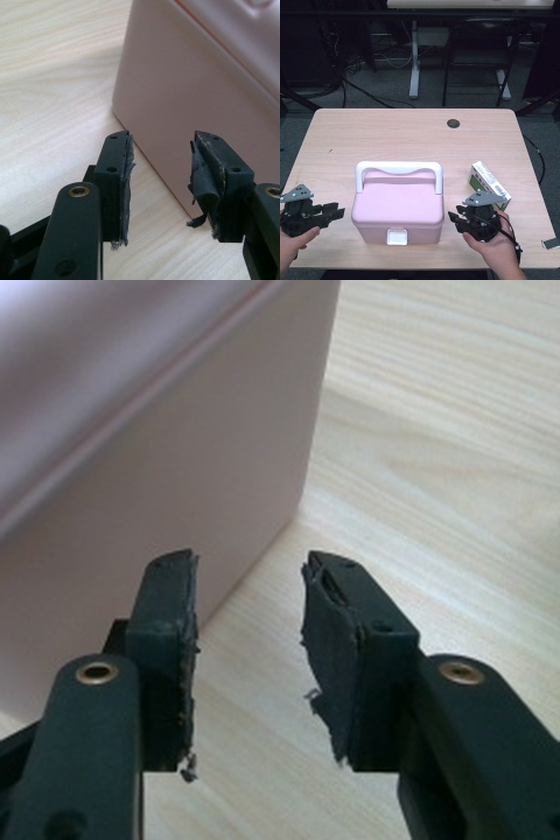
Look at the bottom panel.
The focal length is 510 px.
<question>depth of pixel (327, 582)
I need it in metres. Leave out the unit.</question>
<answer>0.096</answer>
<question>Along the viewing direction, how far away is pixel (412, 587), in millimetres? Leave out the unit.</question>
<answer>218</answer>
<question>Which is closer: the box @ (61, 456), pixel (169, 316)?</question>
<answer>box @ (61, 456)</answer>
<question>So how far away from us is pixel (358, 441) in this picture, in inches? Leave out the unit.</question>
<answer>10.1</answer>
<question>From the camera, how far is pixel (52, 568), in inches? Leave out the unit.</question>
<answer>3.2</answer>
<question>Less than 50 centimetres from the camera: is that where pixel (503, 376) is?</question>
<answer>Yes.</answer>
